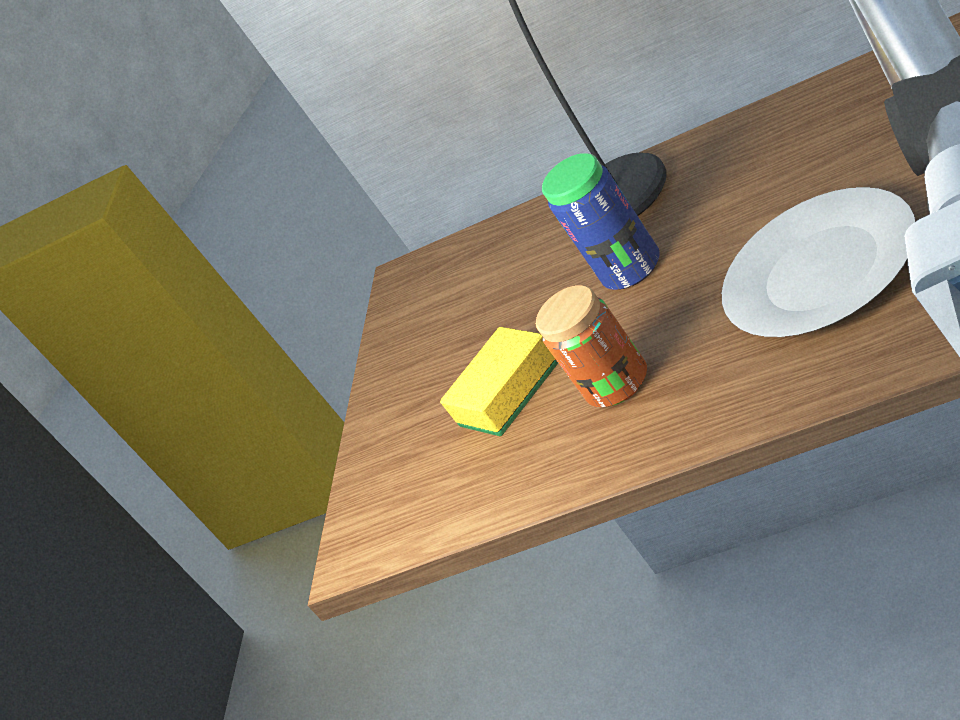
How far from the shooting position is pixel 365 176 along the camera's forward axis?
7.576ft

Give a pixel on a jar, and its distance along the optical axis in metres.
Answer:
(600, 221), 1.865 metres

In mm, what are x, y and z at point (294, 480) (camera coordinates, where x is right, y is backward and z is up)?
(-331, -3272, -215)

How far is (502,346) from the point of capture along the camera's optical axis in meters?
1.90

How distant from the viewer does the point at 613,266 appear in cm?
189.8

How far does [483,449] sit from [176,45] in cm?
306.0

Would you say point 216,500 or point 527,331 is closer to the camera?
point 527,331

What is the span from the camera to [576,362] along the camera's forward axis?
5.757 ft

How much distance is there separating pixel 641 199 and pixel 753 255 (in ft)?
0.70

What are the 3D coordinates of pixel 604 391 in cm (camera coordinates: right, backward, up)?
(12.1, -177.5, -3.1)

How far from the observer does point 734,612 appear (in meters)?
2.60

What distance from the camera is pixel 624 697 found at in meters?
2.60

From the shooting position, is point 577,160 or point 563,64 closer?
point 577,160

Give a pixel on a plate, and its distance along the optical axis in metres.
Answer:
[817,262], 1.774 metres

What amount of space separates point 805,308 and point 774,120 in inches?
13.36

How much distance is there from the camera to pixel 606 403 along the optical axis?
1.79 m

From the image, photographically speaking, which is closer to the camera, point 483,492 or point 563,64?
point 483,492

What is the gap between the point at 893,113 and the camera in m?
1.62

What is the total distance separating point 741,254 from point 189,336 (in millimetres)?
1446
